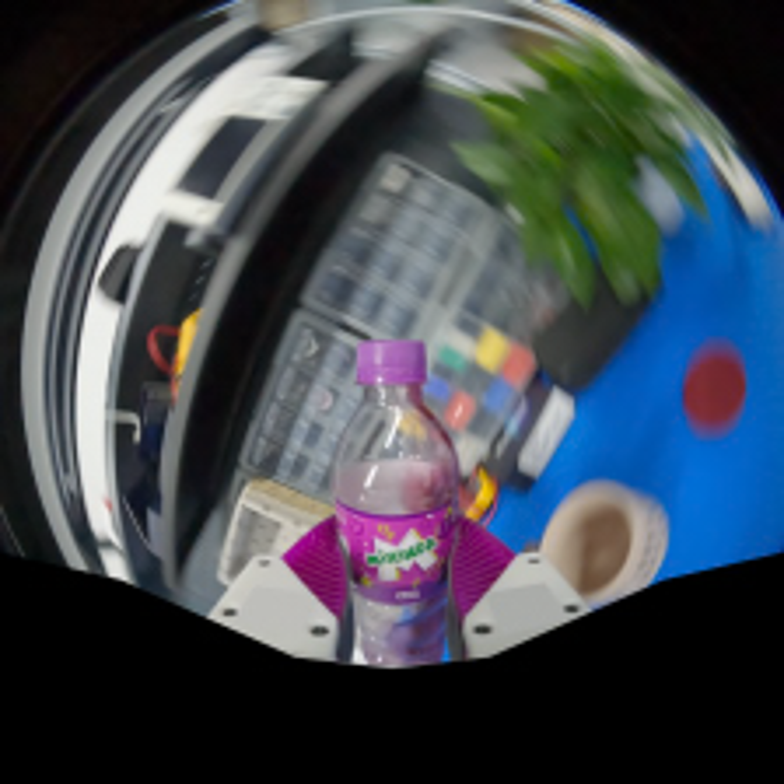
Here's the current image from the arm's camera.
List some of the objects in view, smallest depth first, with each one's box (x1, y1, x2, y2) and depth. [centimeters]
paper cup: [539, 480, 668, 606]; 20.0 cm
colorful block: [500, 343, 536, 388]; 39.1 cm
colorful block: [476, 326, 508, 374]; 39.4 cm
colorful block: [483, 378, 514, 416]; 40.1 cm
colorful block: [438, 346, 469, 371]; 40.6 cm
colorful block: [444, 392, 476, 430]; 41.3 cm
colorful block: [424, 374, 452, 402]; 41.4 cm
white small box: [217, 480, 332, 584]; 47.5 cm

